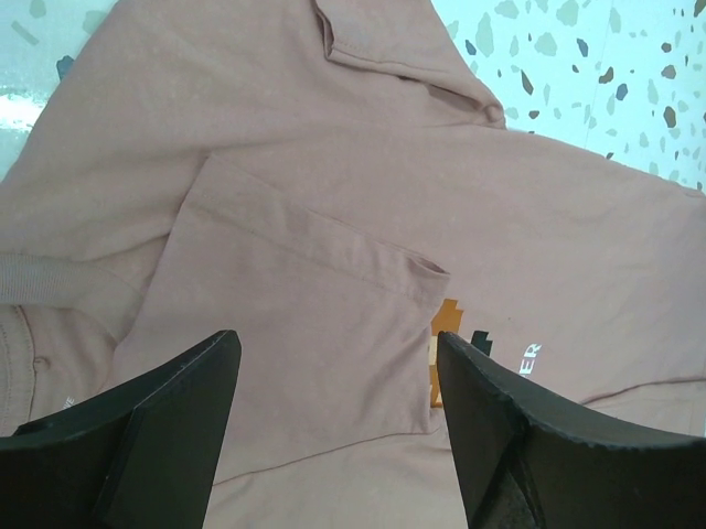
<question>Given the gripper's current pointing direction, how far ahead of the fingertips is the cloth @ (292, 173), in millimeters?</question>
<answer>roughly 120 millimeters</answer>
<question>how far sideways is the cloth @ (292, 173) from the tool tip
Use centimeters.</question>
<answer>left: 2.9 centimeters</answer>
